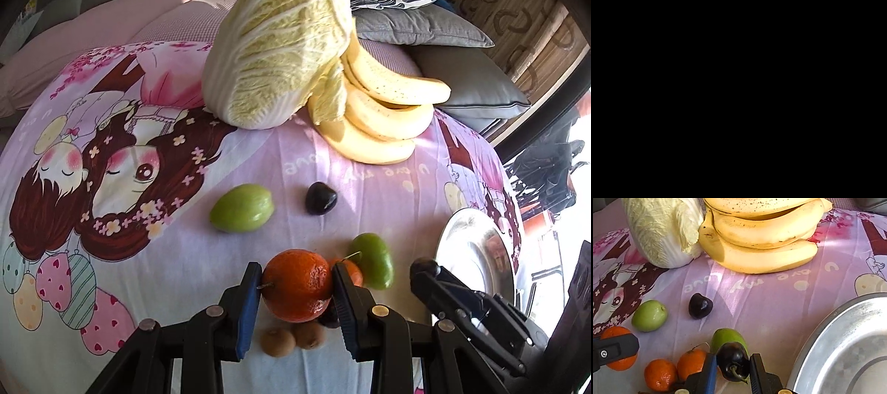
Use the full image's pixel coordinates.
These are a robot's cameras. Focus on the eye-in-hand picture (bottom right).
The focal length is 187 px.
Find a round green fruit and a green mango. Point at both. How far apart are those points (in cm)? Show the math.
Round green fruit: pixel (649, 315), depth ≈ 21.9 cm
Green mango: pixel (727, 336), depth ≈ 17.6 cm
Difference in the image plane ≈ 10.1 cm
Depth difference = 21.9 − 17.6 = 4.3 cm
Straight-line distance = √(difference in the image plane² + depth difference²) = √(10.1² + 4.3²) = 11.0 cm
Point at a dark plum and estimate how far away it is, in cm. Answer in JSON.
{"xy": [732, 361], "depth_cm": 11.4}
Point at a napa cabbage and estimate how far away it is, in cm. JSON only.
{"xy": [662, 214], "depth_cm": 19.0}
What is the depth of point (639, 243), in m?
0.235
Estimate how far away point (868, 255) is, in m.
0.223
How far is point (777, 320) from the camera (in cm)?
20.1
